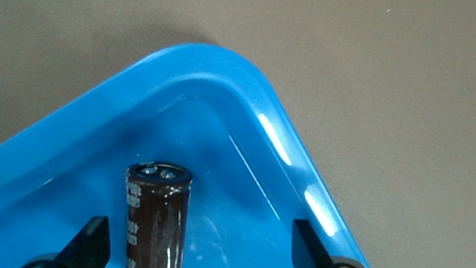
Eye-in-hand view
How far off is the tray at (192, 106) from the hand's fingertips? Right now, the tray is 0.07 meters from the gripper tips.
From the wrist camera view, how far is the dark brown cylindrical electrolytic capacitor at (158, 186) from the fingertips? The dark brown cylindrical electrolytic capacitor is located 0.06 meters from the end effector's fingertips.
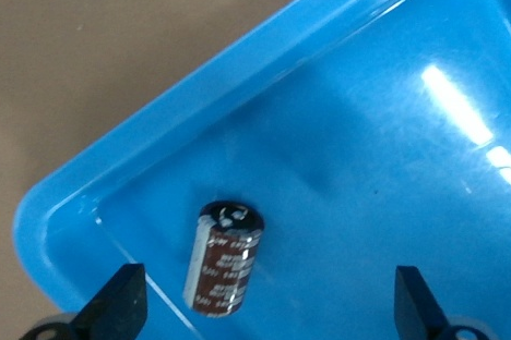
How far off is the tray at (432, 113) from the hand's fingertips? Right now, the tray is 0.10 meters from the gripper tips.
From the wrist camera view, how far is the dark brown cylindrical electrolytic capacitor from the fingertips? The dark brown cylindrical electrolytic capacitor is located 0.04 meters from the end effector's fingertips.
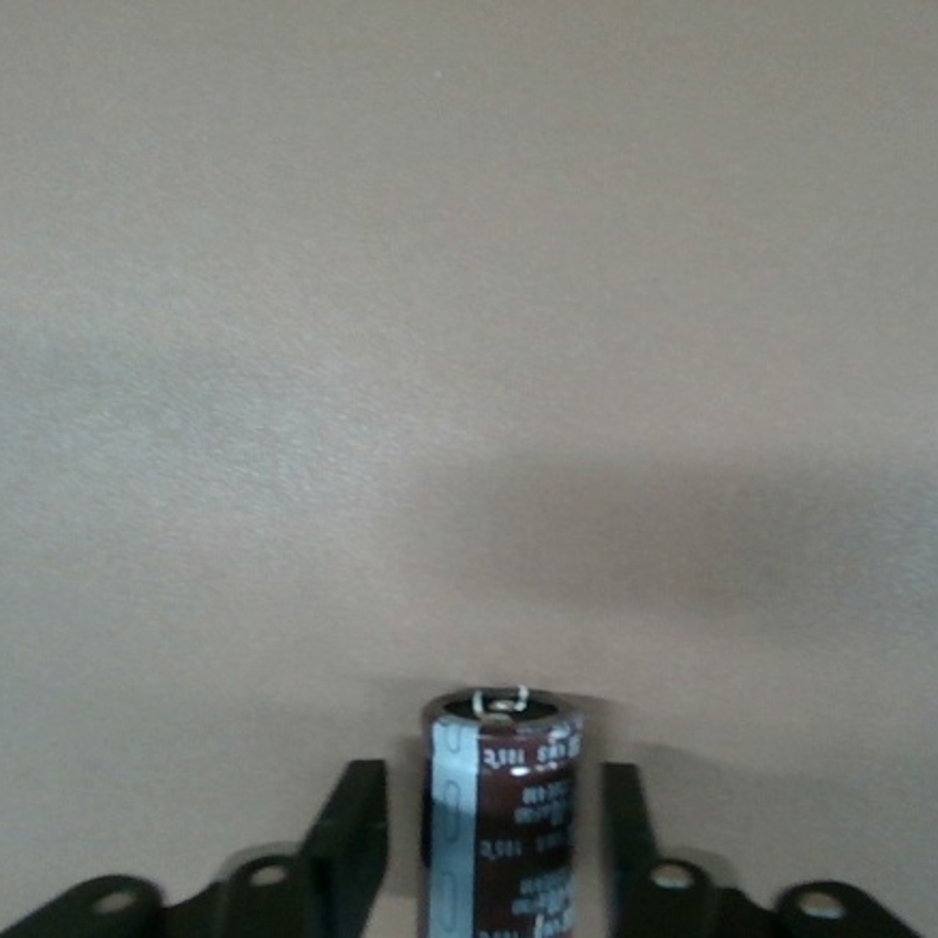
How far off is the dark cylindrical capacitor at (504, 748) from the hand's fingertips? Right now, the dark cylindrical capacitor is 0.03 meters from the gripper tips.
